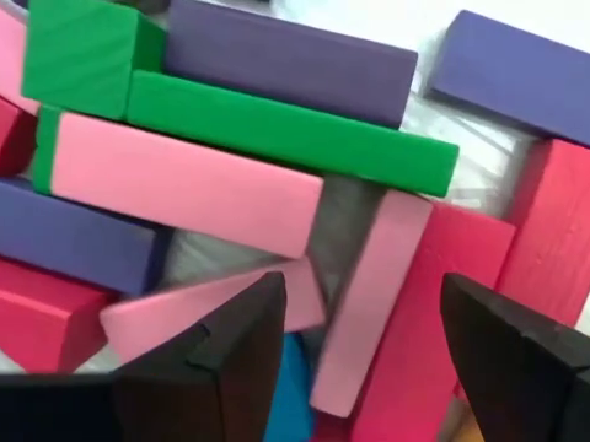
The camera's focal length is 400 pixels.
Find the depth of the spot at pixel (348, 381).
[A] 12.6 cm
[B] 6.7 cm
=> A
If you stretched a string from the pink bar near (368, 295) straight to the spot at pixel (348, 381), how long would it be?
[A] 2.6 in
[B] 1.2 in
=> B
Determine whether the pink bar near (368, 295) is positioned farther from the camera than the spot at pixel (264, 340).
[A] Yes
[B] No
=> A
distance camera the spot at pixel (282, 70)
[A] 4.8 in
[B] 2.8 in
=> A
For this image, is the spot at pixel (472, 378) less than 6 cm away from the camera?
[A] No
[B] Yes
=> A
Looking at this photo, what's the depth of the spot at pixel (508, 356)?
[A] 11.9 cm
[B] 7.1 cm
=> B
